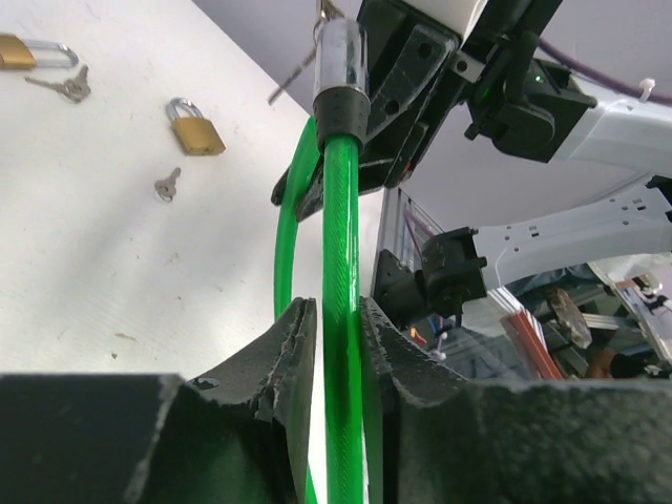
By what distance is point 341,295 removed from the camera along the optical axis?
0.13 m

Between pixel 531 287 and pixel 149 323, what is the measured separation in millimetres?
2134

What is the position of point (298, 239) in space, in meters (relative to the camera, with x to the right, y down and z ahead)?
(-0.046, -0.020, 0.502)

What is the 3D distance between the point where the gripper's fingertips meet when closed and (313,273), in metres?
0.34

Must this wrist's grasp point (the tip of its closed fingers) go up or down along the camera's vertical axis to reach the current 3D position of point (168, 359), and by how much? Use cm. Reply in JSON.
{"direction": "down", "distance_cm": 6.2}

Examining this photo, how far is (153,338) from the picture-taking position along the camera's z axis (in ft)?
1.04

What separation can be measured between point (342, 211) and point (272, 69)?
0.62 metres

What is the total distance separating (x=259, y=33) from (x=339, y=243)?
2.065ft

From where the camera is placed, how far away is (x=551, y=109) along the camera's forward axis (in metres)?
0.31

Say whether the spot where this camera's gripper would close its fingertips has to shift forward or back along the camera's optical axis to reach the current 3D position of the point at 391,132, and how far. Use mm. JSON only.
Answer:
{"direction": "forward", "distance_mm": 101}

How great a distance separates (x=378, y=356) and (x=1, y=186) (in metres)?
0.33

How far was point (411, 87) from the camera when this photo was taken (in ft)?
0.73

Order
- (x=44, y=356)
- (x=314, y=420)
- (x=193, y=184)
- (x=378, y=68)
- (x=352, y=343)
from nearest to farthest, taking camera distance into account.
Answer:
1. (x=352, y=343)
2. (x=378, y=68)
3. (x=44, y=356)
4. (x=314, y=420)
5. (x=193, y=184)

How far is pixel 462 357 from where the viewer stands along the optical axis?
0.66 metres

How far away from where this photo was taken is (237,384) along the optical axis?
71 mm

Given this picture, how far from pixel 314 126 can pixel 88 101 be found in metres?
0.29

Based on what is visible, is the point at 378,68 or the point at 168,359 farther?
the point at 168,359

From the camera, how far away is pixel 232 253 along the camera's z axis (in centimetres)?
41.6

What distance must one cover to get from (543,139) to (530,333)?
674 mm

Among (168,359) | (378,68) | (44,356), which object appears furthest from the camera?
(168,359)

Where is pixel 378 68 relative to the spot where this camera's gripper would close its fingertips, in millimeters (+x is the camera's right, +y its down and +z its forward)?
(23, -123, 80)

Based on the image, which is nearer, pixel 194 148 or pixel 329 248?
pixel 329 248

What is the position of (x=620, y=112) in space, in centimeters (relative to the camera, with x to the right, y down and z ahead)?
(22.3, -11.3, 32.0)

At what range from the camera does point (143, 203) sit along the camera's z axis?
0.37m

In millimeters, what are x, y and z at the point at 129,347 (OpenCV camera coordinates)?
(-152, 67, 301)

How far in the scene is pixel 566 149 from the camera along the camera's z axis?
33.8cm
